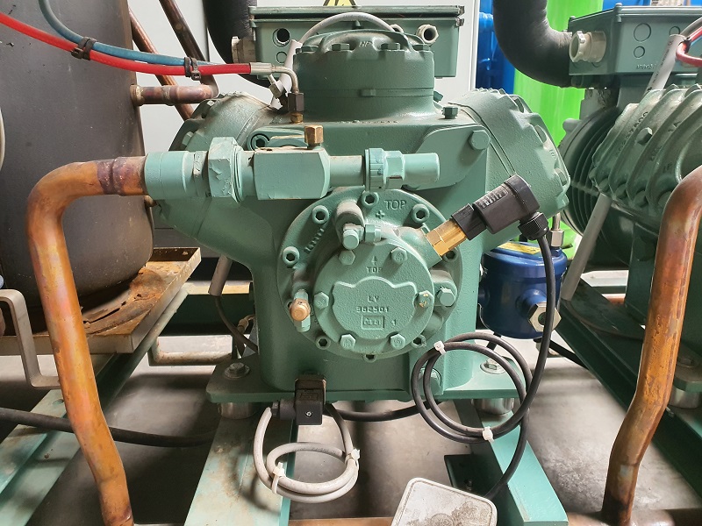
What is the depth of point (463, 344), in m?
0.504
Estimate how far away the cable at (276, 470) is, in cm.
54.6
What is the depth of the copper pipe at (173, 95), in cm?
85.4
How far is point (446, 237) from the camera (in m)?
0.472
